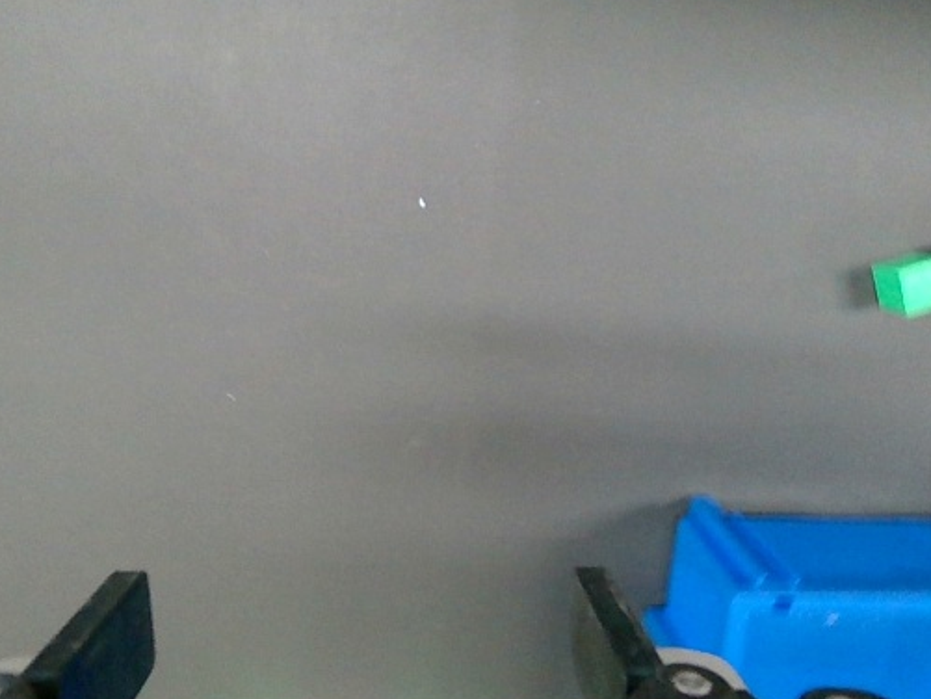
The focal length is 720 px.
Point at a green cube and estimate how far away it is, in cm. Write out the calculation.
Location: (909, 281)
Endpoints: (906, 257), (919, 315)
Size in the image = √((919 − 906)² + (315 − 257)²) = 59 px
Physical size ≈ 4.6 cm
Depth = focal length × physical size ÷ size in the image = 720 × 4.6 ÷ 59 = 56.1 cm
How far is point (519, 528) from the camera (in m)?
0.634
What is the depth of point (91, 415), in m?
0.606
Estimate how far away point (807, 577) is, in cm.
51.3
